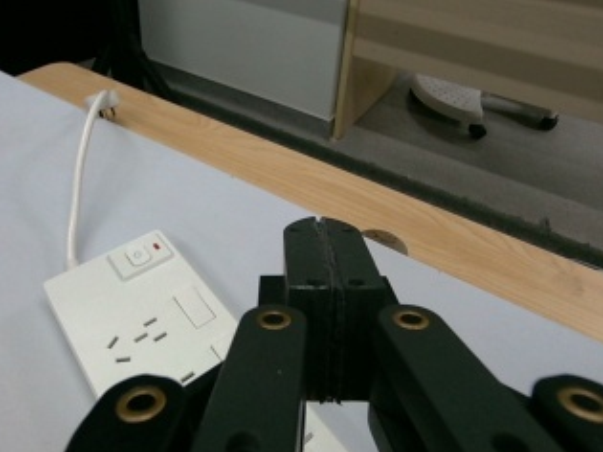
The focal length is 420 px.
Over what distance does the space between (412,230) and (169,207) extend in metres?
0.218

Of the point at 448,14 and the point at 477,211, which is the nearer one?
the point at 448,14

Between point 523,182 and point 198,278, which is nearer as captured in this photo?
point 198,278

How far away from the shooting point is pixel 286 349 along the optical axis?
0.214ft

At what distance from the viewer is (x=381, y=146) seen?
5.203 feet

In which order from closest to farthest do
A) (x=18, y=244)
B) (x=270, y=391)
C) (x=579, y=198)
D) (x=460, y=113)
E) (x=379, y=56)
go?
(x=270, y=391) → (x=18, y=244) → (x=379, y=56) → (x=579, y=198) → (x=460, y=113)

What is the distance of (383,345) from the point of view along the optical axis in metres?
0.070

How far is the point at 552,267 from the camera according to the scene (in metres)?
0.363

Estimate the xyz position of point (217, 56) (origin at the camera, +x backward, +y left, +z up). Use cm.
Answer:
(-159.2, 32.7, 65.6)

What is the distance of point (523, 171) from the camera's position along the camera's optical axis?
153.0cm

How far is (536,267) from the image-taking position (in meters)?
0.362

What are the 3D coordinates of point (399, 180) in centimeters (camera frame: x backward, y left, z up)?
(-143.6, -33.1, 15.4)

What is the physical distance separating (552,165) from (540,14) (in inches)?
26.48

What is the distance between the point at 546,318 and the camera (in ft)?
0.976

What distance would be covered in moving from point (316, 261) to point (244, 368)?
3.4 centimetres

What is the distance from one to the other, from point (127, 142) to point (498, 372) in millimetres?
383

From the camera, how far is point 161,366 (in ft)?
0.738

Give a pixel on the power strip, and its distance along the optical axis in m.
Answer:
[136,316], 0.246 m
